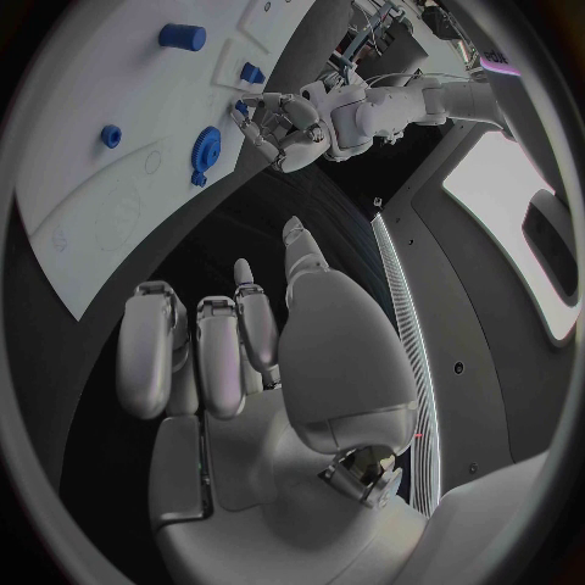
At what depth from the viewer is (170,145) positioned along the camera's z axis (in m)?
0.12

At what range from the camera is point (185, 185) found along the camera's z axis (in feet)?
0.61

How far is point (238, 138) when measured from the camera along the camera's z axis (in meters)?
0.24

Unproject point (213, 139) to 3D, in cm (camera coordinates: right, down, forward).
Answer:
(-10.0, -16.3, 17.2)

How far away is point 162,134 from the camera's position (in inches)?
4.18

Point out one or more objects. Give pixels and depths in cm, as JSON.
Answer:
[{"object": "gear", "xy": [205, 151], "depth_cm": 17.0}]

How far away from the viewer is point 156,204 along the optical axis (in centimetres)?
15.1

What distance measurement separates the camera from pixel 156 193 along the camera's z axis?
14.3cm

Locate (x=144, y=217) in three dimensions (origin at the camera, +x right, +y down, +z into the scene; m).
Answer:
(-0.168, -0.069, 0.141)

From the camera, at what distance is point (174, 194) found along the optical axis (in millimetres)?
175

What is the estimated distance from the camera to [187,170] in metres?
0.17
